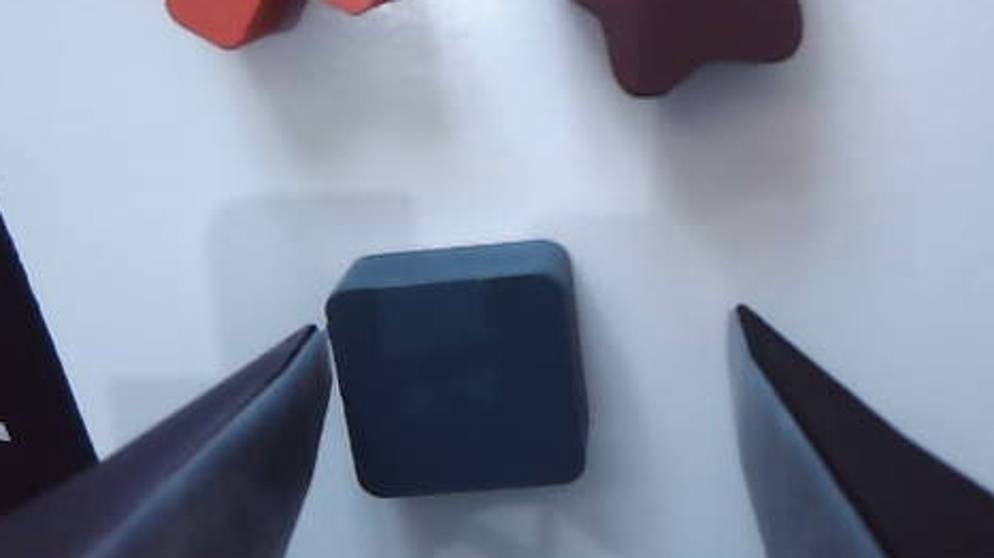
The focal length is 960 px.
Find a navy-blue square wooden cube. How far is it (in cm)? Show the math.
Pixel: (454, 339)
Endpoints: (447, 251), (469, 488)
Apparent size = √((469 - 447)² + (488 - 251)²) = 238 px
Real size ≈ 3.4 cm
Distance = focal length × real size / apparent size = 960 × 3.4 / 238 = 13.7 cm
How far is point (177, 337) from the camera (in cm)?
15.3
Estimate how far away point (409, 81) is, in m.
0.139
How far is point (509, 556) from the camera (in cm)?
16.3
